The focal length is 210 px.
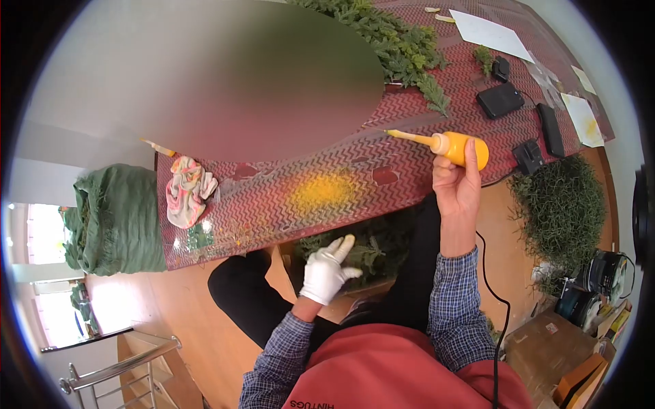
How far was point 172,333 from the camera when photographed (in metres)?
1.12

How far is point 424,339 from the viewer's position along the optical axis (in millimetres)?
358

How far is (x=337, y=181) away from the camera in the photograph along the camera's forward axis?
44.4 cm

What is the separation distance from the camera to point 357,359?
278 mm

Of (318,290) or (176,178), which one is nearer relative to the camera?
(318,290)

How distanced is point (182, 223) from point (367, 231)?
0.58 meters

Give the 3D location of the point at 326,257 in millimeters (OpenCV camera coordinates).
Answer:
(-8, 81, 408)

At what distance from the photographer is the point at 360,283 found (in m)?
0.62

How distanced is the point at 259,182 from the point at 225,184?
0.370 feet

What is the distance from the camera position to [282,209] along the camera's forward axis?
471 millimetres

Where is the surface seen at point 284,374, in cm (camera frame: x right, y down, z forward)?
(-8.9, 30.6, 31.3)

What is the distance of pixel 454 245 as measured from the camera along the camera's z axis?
0.880 feet

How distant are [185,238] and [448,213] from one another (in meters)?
0.70

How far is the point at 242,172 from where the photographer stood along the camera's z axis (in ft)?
1.65

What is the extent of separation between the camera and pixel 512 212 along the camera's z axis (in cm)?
65.5

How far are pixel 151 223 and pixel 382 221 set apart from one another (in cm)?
103.6

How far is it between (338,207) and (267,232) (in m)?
0.18

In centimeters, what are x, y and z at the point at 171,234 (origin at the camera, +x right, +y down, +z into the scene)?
(-55.5, 6.3, 57.6)

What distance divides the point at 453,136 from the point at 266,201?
16.18 inches
